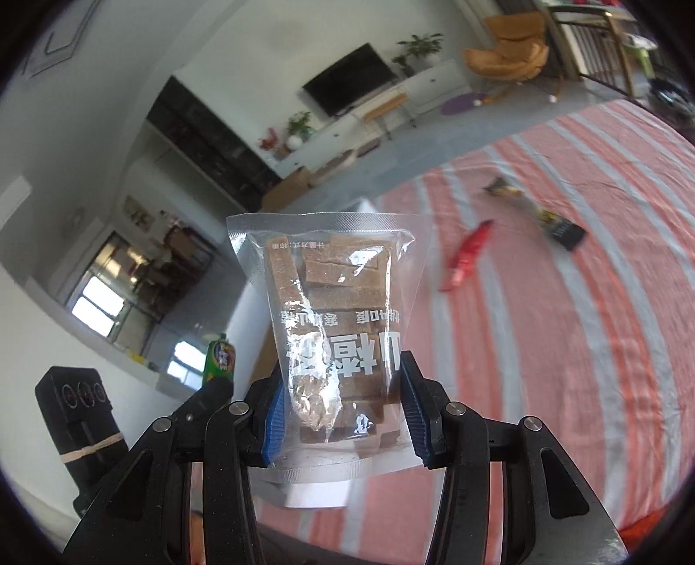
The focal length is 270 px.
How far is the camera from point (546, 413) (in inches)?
7.44

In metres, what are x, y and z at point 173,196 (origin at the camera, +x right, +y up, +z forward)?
(-2.746, 1.471, 3.514)

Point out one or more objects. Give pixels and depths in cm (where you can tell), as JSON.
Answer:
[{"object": "dark long snack pack", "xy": [542, 217], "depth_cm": 29.3}, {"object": "red snack pack", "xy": [466, 254], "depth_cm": 34.3}, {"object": "pink-and-white striped cloth", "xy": [586, 348]}]

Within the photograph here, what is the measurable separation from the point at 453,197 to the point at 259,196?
3297 mm

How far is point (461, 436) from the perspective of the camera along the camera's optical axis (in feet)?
0.20

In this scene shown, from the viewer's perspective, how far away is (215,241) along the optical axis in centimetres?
405.4

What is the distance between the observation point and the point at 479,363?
0.27 metres

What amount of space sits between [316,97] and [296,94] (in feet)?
0.78

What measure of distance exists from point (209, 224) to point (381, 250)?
4607 mm

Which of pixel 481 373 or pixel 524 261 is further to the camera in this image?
pixel 524 261

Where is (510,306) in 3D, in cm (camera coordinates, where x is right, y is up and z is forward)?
(20.6, -2.3, 28.5)

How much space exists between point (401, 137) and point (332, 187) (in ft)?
2.69

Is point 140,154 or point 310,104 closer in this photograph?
point 310,104

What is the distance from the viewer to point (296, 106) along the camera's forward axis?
96.30 inches

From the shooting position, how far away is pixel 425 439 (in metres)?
0.07

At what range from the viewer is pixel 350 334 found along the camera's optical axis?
10.1 centimetres

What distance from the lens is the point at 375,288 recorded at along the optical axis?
0.343 ft

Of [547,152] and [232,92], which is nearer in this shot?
[547,152]
